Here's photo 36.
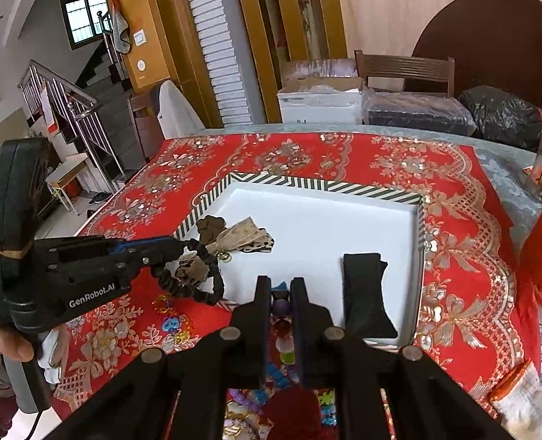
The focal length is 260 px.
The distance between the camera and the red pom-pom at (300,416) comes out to 16.6 cm.
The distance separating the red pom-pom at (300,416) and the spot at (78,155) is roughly 306.4 cm.
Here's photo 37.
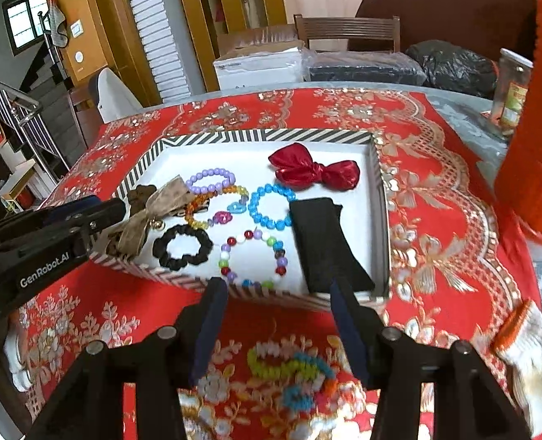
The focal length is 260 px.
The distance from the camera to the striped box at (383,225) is 21.0 cm.
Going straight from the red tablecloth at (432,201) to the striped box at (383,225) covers 9.9 cm.
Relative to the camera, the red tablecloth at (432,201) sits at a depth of 24.9 cm.
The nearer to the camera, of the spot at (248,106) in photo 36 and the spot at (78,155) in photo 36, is the spot at (248,106) in photo 36.
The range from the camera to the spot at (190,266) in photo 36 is 32.0 cm.
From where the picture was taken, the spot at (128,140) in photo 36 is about 249.5 cm away.
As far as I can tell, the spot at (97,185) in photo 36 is 232.4 cm from the camera.
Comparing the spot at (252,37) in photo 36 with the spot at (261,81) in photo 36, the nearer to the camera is the spot at (252,37) in photo 36.
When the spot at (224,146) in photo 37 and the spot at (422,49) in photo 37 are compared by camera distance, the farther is the spot at (422,49) in photo 37.
